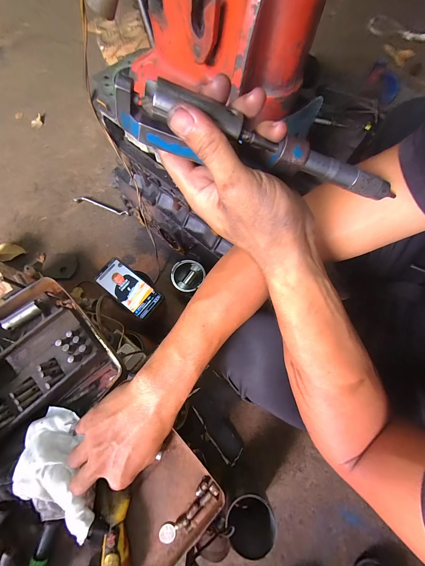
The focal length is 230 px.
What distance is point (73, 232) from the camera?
0.82 meters

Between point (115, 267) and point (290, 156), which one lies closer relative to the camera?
point (290, 156)

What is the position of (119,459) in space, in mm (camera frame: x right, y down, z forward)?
(-93, 176, 231)

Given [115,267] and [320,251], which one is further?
[115,267]

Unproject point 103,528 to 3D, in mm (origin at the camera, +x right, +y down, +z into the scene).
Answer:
(-115, 260, 245)

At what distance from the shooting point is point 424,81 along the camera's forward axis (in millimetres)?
1142

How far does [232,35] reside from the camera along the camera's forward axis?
0.898 feet

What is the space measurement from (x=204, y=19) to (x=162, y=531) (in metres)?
0.62

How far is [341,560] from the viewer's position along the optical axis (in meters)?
0.55

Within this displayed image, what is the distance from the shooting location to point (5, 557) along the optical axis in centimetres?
25.5

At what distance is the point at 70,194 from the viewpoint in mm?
892

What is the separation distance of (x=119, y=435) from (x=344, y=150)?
2.710ft

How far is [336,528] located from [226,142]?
0.86 m

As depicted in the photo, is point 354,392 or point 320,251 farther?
point 320,251

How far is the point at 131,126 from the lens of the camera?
15.1cm

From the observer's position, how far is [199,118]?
0.437ft

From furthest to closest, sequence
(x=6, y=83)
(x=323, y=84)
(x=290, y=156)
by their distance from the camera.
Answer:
(x=6, y=83)
(x=323, y=84)
(x=290, y=156)

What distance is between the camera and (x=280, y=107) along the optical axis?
32.9cm

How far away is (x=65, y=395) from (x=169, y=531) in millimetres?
220

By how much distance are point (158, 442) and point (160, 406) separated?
0.134ft

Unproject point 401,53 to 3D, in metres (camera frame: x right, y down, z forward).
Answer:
(0.910, -1.107, 1.118)

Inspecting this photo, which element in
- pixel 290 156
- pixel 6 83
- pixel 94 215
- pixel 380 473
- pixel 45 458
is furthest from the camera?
pixel 6 83

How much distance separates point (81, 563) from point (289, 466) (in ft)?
1.67
